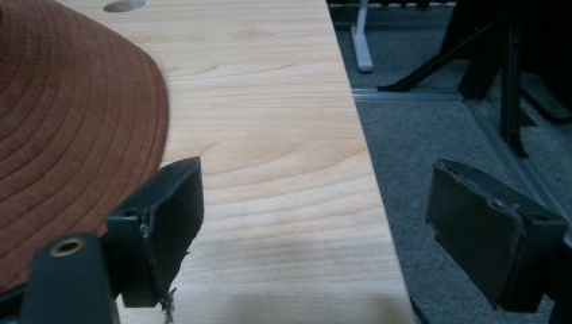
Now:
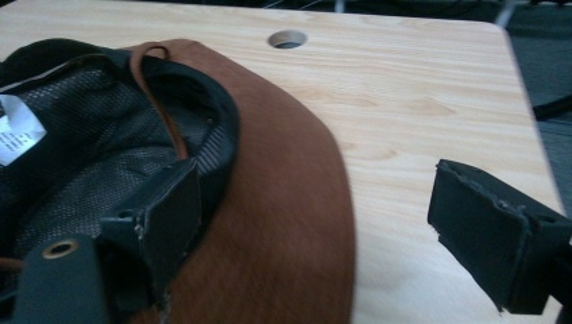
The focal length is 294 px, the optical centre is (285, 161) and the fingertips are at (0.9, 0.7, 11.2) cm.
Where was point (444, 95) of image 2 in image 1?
[266, 25]
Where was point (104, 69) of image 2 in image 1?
out of view
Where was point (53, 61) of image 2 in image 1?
out of view
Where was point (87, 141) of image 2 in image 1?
out of view
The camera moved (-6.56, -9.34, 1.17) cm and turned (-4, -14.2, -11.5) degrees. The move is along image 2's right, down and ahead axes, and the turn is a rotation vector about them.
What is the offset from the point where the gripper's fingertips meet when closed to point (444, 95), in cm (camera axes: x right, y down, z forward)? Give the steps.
Same point in image 1: (266, 25)
Lens distortion: small
With the camera's turn undone = (266, 25) rotated by (4, 14.2, 11.5) degrees = (371, 2)
Shift in y = 2 − 95 = -93 px
Pixels from centre = 2 − 161 = -159 px
Depth = (focal length × move down − pixels from centre × move ahead) ÷ shift = (294 × (-9.34) − (-159) × 1.17) ÷ (-93) = (-2745.96 − (-186.03)) ÷ (-93) = -2559.93 ÷ (-93) = 27.5 cm
Right of the camera ≈ 15.0 cm
Down from the camera ≈ -6.3 cm
Offset = (right, down, depth) − fingertips = (15.0, -6.3, 27.5) − (0.9, 0.7, 11.2) = (14.1, -7.0, 16.3) cm
Would closing now pinch that exact spot? no
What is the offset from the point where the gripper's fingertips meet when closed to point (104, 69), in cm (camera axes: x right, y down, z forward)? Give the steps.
Same point in image 1: out of view, so can't triangulate
Depth ≈ 20.7 cm
Right of the camera ≈ -12.9 cm
Down from the camera ≈ -6.6 cm
Offset = (right, down, depth) − fingertips = (-12.9, -6.6, 20.7) − (0.9, 0.7, 11.2) = (-13.8, -7.3, 9.5) cm
Would closing now pinch that exact spot? no
